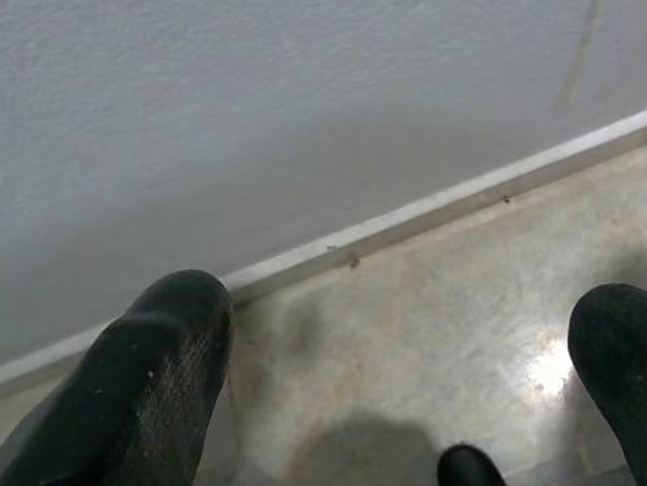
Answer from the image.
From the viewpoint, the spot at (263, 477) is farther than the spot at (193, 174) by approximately 0.313 m.
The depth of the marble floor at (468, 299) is 0.649 m.
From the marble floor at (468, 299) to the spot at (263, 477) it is 0.323 m.
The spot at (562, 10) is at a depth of 0.310 m.
